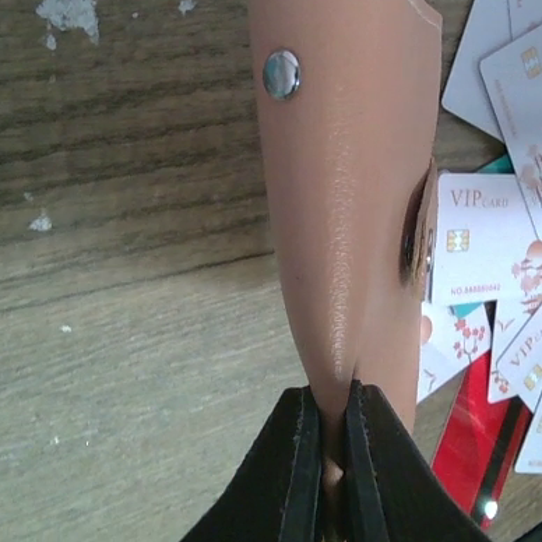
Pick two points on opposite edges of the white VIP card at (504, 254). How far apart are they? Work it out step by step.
True size ≈ 5.4 cm
Opposite edges: (503, 298), (507, 175)
Size in pixels = √((507 − 503)² + (298 − 175)²) = 123 px
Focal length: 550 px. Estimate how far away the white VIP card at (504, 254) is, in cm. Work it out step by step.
Distance from the camera = focal length × true size / size in pixels = 550 × 5.4 / 123 = 24.1 cm
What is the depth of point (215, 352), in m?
0.178
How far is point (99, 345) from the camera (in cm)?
15.8
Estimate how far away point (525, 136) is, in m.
0.233
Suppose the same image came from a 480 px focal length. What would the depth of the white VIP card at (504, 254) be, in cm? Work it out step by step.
Distance from the camera = focal length × true size / size in pixels = 480 × 5.4 / 123 = 21.1 cm
